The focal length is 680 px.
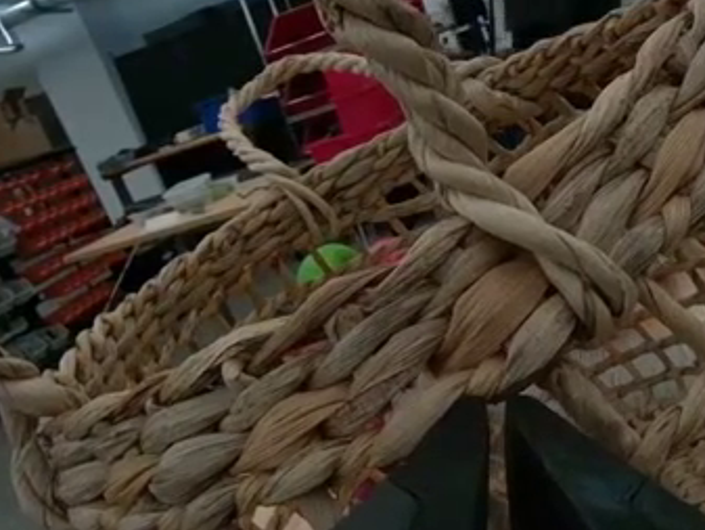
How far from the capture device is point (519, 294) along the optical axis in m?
0.11

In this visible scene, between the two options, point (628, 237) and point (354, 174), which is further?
point (354, 174)

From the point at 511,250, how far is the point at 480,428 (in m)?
0.04

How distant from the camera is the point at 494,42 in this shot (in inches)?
18.73

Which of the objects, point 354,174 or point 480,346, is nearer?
point 480,346

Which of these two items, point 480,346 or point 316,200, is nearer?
point 480,346

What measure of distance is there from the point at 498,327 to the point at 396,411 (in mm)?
22

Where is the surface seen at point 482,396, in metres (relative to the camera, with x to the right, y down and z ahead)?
(0.021, 0.021, 0.106)

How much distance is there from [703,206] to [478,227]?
39 millimetres

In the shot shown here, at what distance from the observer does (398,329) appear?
0.374 ft

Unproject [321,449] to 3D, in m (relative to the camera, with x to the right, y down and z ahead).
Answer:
(-0.005, 0.032, 0.117)

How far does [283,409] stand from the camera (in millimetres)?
122

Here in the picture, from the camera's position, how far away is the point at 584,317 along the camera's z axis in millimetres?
101

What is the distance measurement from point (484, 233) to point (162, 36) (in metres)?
5.37

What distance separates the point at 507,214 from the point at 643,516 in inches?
2.25

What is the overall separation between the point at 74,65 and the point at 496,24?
5282 millimetres

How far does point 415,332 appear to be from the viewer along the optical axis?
11.1 cm

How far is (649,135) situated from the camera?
0.12 meters

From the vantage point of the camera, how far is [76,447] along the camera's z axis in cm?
16.0

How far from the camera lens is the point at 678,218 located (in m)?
0.11

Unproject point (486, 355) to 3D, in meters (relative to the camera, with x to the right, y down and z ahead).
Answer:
(0.021, 0.014, 0.106)
